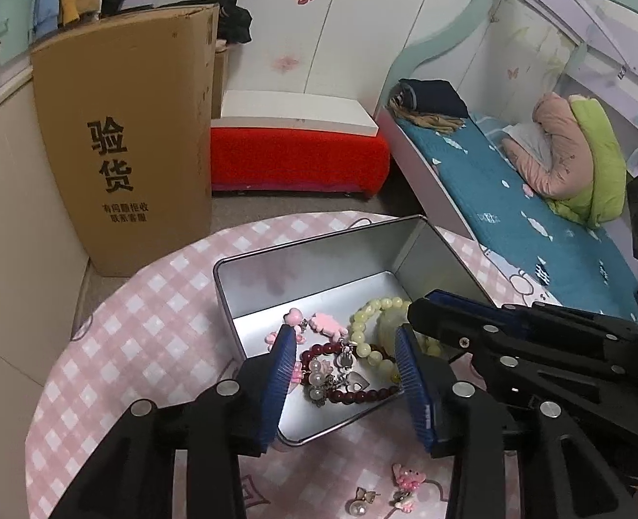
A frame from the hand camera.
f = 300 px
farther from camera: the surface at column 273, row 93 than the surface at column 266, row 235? Yes
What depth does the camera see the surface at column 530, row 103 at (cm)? 136.7 cm
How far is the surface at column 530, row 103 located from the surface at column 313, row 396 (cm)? 209.5 cm
